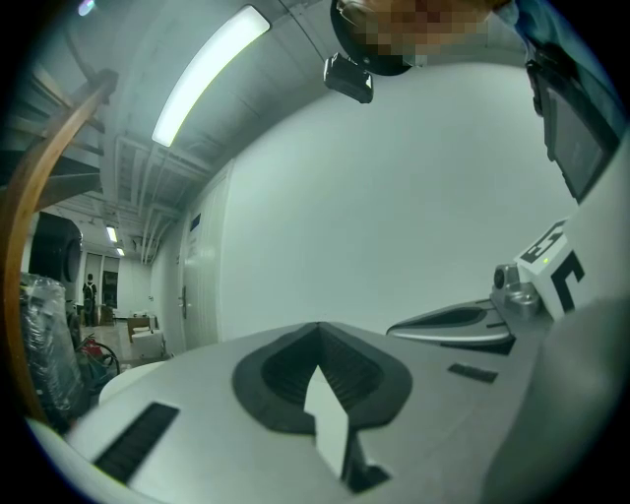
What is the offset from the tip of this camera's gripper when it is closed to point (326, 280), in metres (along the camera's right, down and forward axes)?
(0.022, 0.030, 0.305)

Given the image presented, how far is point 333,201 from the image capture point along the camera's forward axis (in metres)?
0.443

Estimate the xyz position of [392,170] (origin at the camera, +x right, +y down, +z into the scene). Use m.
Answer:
(0.219, -0.229, 0.367)

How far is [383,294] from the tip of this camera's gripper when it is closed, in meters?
0.282

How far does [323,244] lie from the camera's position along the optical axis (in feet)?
1.433

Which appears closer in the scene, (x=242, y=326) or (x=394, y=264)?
(x=394, y=264)

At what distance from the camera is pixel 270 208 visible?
57.6 cm

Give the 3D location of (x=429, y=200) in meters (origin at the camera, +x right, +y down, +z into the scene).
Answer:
(0.290, -0.129, 0.312)

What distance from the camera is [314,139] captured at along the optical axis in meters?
0.526

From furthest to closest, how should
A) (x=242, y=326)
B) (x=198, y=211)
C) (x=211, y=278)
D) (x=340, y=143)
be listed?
(x=198, y=211) > (x=211, y=278) > (x=242, y=326) > (x=340, y=143)

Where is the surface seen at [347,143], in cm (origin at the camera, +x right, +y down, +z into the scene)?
(11.3, -37.9, 44.8)

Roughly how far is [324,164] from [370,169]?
16.9 centimetres

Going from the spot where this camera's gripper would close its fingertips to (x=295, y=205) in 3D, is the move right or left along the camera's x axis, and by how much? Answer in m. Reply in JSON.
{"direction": "left", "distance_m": 0.079}

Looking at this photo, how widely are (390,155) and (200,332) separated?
1373 mm

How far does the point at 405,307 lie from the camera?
308 mm

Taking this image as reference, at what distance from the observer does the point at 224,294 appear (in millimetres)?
655

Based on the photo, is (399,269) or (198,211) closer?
(399,269)

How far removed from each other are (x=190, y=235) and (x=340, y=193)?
4.261ft

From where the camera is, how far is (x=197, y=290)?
0.840 meters

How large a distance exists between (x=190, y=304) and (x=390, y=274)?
1.312m

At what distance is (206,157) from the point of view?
1081mm

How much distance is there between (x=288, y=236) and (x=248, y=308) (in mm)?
346

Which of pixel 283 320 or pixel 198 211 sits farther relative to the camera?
pixel 198 211

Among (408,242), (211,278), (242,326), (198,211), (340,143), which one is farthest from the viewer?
(198,211)

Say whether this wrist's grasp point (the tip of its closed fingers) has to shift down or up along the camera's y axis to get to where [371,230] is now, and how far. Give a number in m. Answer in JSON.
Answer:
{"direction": "up", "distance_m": 0.106}

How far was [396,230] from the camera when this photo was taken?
0.345 m

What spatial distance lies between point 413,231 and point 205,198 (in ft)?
4.478
